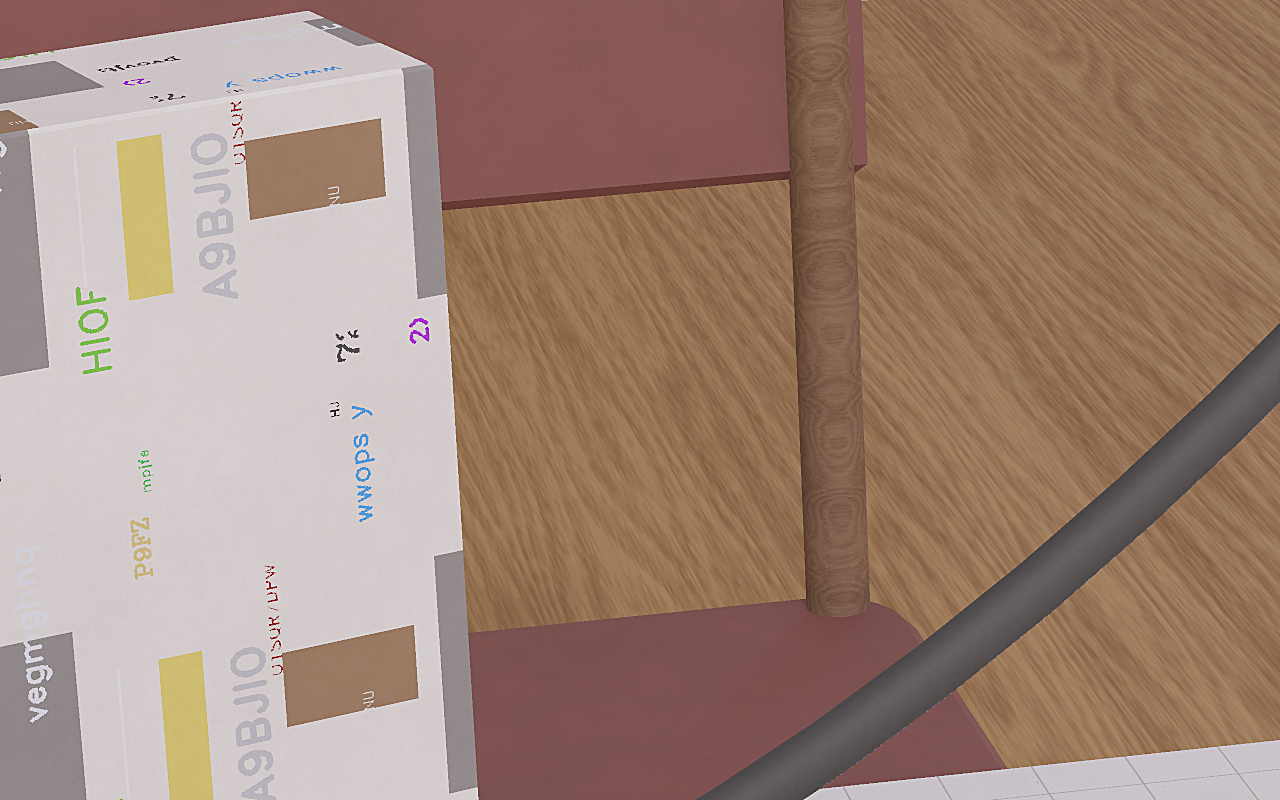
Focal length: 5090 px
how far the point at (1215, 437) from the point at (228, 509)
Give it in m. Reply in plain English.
Somewhere around 0.19 meters.
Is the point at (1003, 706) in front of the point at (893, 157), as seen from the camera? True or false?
true
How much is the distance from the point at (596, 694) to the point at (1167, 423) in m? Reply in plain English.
It comes to 1.87 meters.
